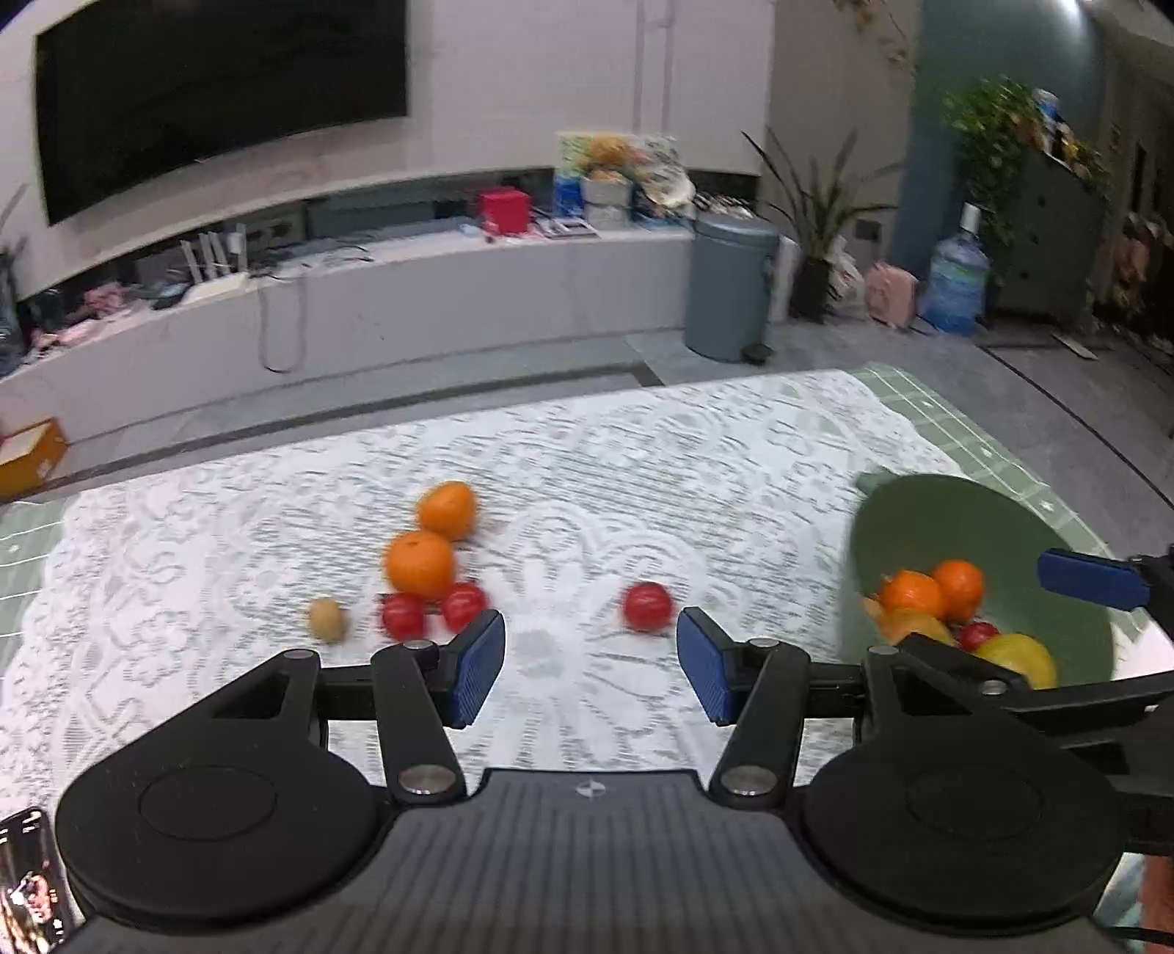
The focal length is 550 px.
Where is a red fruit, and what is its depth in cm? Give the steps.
Pixel: (646, 601)
Edges: (621, 607), (673, 607)
Size in pixels = 673 − 621 = 52 px
True size ≈ 3.0 cm
Depth = focal length × true size / size in pixels = 550 × 3.0 / 52 = 31.7 cm
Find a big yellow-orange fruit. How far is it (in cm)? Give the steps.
Pixel: (446, 511)
Edges: (416, 511), (476, 511)
Size in pixels = 476 − 416 = 60 px
True size ≈ 4.1 cm
Depth = focal length × true size / size in pixels = 550 × 4.1 / 60 = 37.6 cm
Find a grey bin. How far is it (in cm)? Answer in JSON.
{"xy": [731, 273], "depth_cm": 138.4}
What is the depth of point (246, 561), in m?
0.354
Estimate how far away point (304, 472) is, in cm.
43.9
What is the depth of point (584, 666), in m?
0.304
